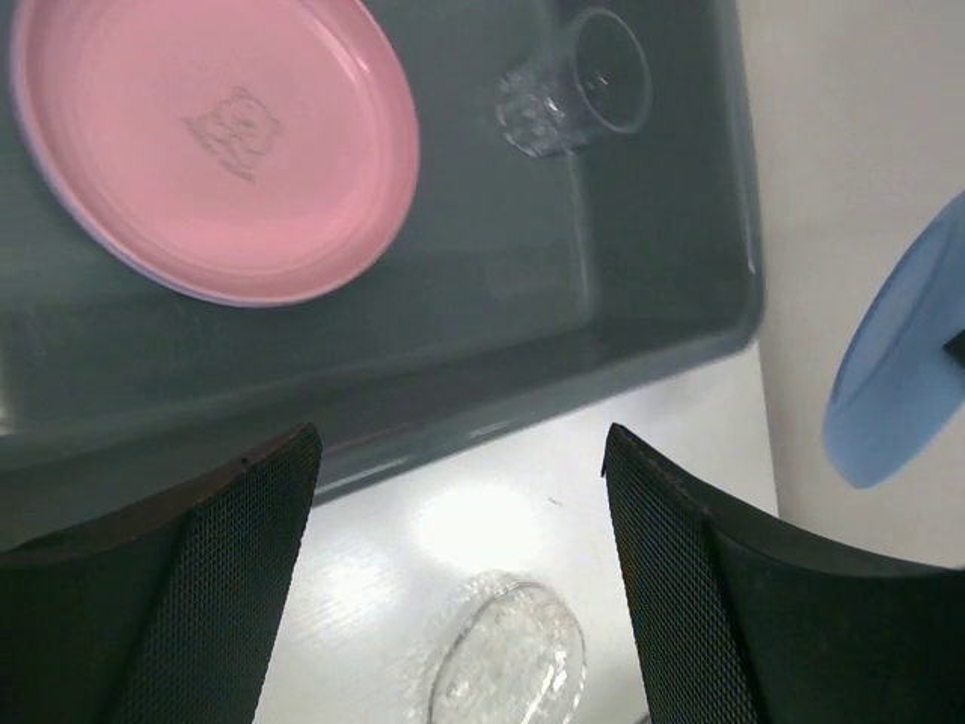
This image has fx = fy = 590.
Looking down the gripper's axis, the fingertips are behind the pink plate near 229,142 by 213 mm.
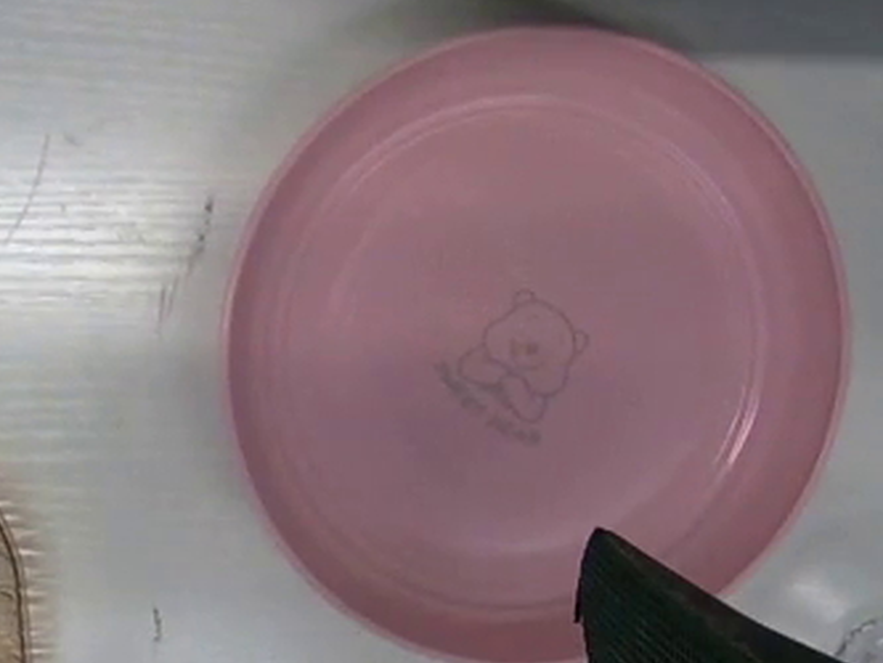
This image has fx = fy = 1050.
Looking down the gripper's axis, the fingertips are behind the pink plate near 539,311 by 164 mm.
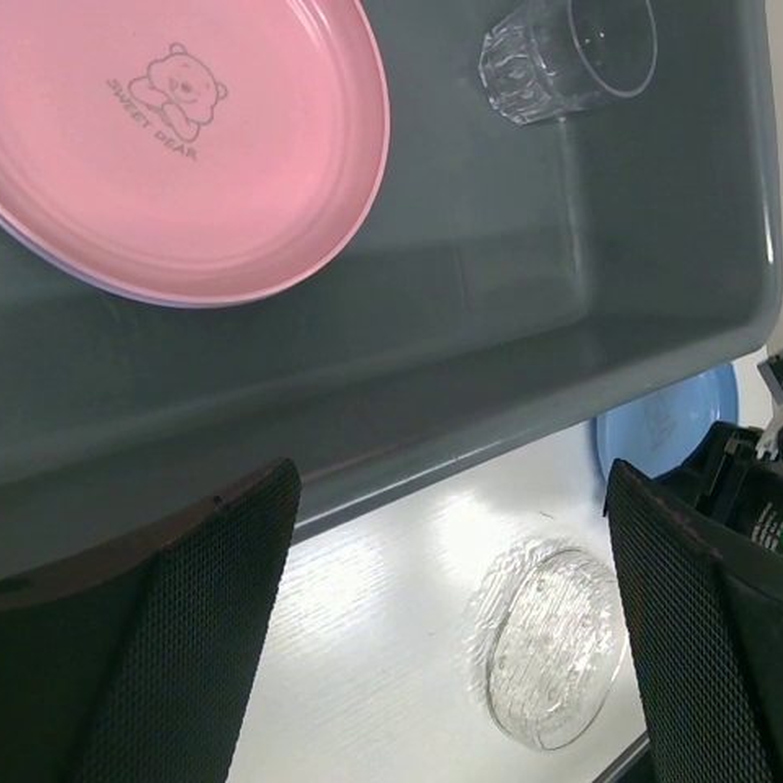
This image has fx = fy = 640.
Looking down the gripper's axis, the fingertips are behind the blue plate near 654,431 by 255 mm.
